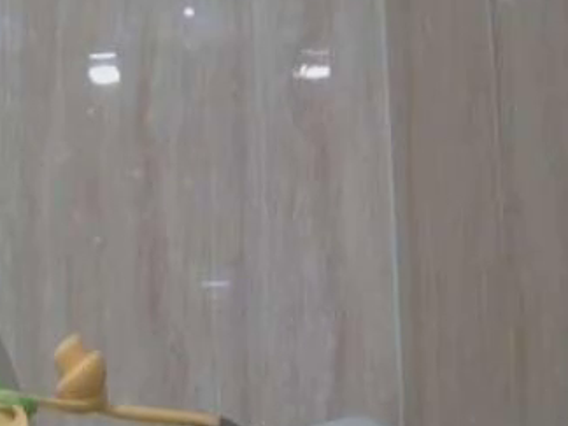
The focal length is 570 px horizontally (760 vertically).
> Does the spot at pixel (63, 97) sit beyond the 1 metre mark from the camera? Write 1 for yes and 0 for no.
0
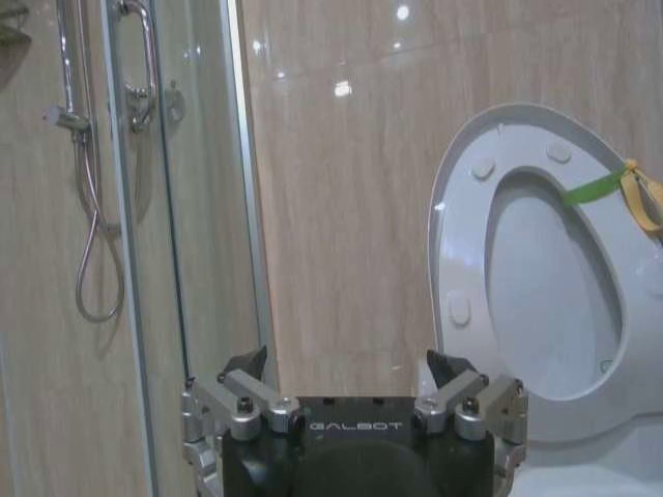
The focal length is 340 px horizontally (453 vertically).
> Does the spot at pixel (144, 376) sit beyond the 0.6 metres mark from the camera? Write 1 for yes and 0 for no.
0
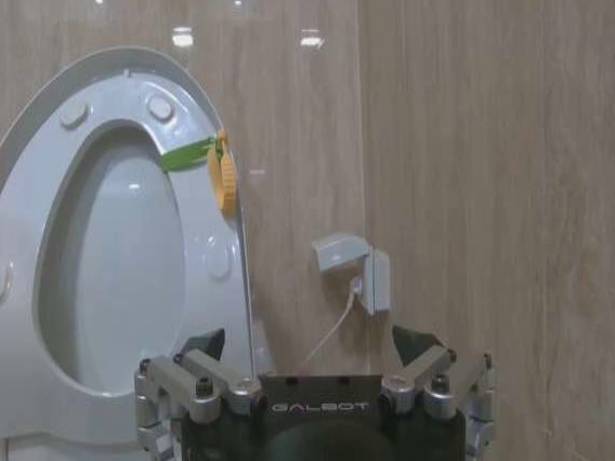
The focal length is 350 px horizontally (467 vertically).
> Does the spot at pixel (542, 351) sit beyond the 0.7 metres mark from the camera? Write 1 for yes and 0 for no.
0
